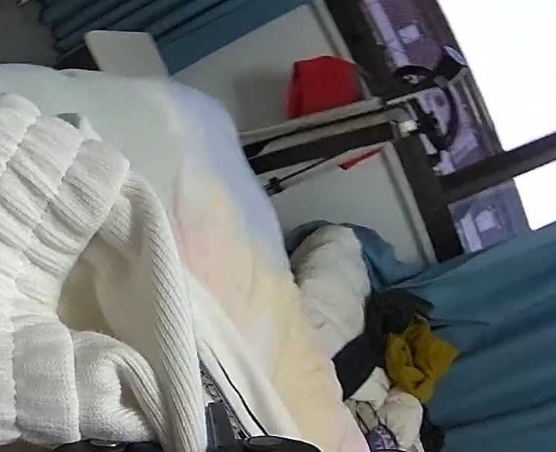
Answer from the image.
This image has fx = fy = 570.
Tell me the distance from the camera to the surface at (x=134, y=41). Report lengths in m.
Answer: 1.40 m.
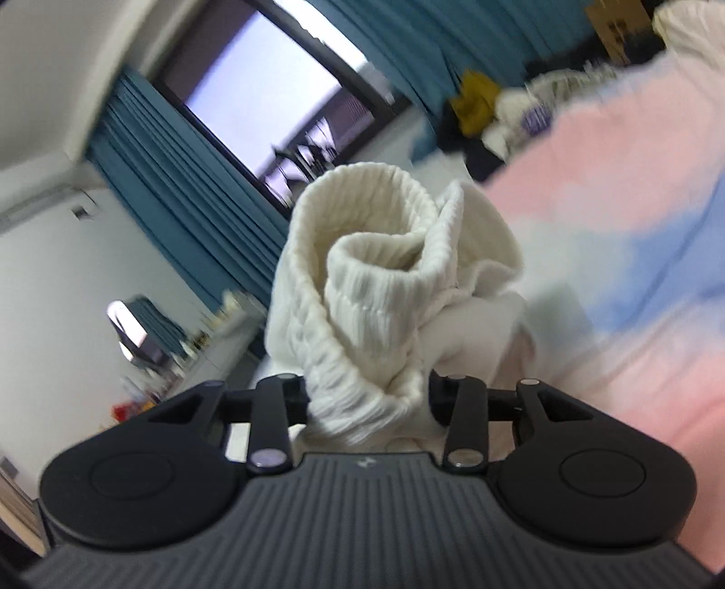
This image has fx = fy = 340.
Tell me the distance from the camera to the surface at (x=245, y=45). Report lengths in m.
Answer: 1.57 m.
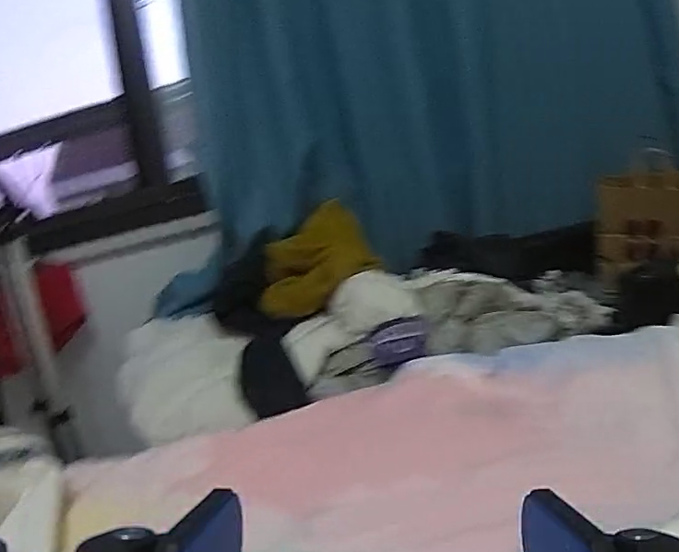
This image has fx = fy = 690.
Tell me the distance from the camera to the surface at (x=462, y=198). Report lengths in m.
Answer: 1.86 m.
